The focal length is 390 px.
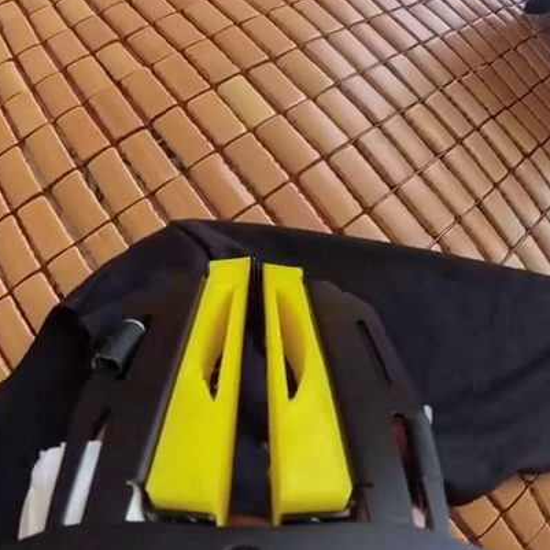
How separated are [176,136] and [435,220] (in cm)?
17.5

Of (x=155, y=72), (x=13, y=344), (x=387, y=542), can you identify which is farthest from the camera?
(x=155, y=72)

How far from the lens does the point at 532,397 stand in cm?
21.1

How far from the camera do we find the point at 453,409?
20.4 cm

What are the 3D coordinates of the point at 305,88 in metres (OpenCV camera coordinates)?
(0.022, -0.128, 0.248)

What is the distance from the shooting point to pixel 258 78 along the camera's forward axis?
0.804 feet

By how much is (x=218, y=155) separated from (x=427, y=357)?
0.173 m

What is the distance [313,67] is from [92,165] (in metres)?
0.167

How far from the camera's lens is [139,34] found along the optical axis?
243mm

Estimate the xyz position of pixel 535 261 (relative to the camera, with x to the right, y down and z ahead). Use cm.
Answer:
(19.0, -0.8, 24.5)

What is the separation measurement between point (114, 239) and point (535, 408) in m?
0.282

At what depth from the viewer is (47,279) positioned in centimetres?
20.1

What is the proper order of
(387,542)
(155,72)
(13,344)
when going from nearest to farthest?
(387,542)
(13,344)
(155,72)

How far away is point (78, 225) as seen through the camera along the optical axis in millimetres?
210

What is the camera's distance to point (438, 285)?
0.217 meters

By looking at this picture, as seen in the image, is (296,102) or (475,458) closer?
(475,458)

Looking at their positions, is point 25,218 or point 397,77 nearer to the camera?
point 25,218

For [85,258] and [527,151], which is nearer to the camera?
[85,258]

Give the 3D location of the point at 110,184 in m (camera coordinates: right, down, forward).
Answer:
(-0.101, -0.055, 0.219)

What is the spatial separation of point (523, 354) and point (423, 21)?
28.3 cm

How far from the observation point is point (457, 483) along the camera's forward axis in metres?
0.189

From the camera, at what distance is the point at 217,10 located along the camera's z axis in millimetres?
256

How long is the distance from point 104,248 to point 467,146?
25.9 centimetres
